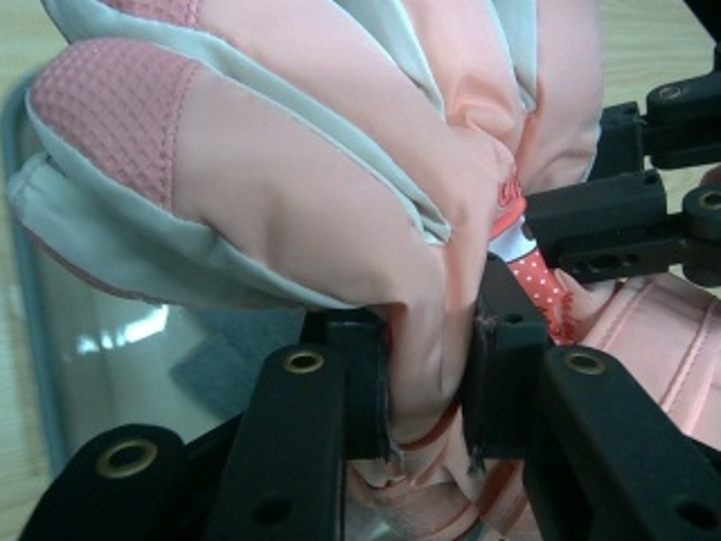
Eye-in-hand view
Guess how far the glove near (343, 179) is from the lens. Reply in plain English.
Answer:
From where the picture was taken, the glove near (343, 179) is about 7.1 cm away.
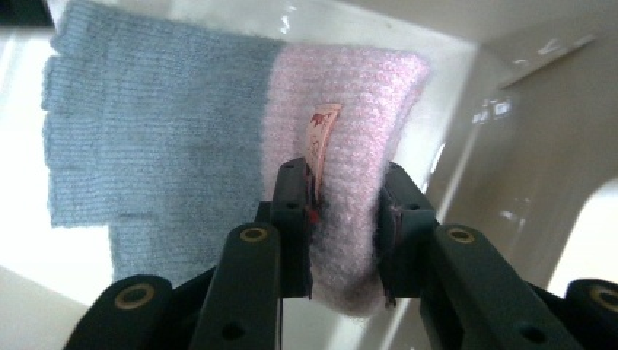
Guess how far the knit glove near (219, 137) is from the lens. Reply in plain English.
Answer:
From where the picture was taken, the knit glove near (219, 137) is about 11.7 cm away.
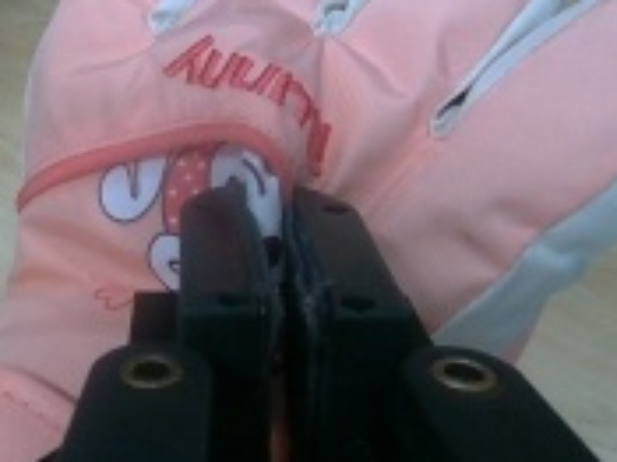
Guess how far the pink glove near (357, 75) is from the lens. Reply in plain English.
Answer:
From where the picture was taken, the pink glove near (357, 75) is about 12.2 cm away.
